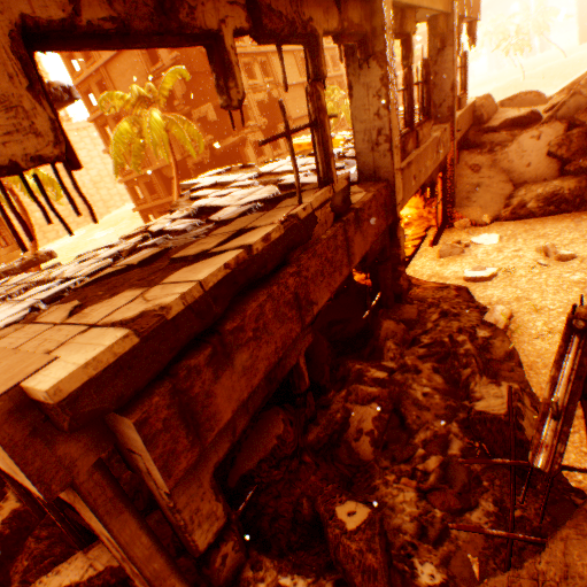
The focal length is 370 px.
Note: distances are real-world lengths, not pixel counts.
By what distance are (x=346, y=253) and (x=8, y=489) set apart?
6.06 metres

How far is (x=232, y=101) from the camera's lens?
273cm

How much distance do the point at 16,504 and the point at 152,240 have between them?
401cm

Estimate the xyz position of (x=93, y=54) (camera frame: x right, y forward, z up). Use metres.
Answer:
(-17.15, 30.22, 20.54)

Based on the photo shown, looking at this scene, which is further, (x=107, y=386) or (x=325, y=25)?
(x=325, y=25)

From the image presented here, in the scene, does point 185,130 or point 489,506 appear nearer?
point 489,506

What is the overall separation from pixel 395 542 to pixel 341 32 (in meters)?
5.23

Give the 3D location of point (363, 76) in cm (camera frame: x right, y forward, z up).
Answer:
(98, 492, 304)

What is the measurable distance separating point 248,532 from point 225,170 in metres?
7.67

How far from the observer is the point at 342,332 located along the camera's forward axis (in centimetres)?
656

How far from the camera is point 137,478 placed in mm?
4509

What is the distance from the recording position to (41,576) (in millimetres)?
3908

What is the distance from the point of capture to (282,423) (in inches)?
151

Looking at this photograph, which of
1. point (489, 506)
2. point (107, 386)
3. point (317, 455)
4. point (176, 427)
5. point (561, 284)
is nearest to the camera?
point (107, 386)

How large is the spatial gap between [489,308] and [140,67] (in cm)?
3311

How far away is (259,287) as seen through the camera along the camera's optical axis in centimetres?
328

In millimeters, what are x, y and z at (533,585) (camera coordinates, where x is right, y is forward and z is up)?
(1425, 2304, -1720)

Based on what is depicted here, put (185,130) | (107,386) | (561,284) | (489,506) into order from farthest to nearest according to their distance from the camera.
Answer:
(185,130), (561,284), (489,506), (107,386)

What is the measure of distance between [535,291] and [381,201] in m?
3.44

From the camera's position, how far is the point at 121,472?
4998 mm

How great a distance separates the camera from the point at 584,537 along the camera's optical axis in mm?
2327

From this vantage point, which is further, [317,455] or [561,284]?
[561,284]

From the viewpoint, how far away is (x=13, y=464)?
84.8 inches
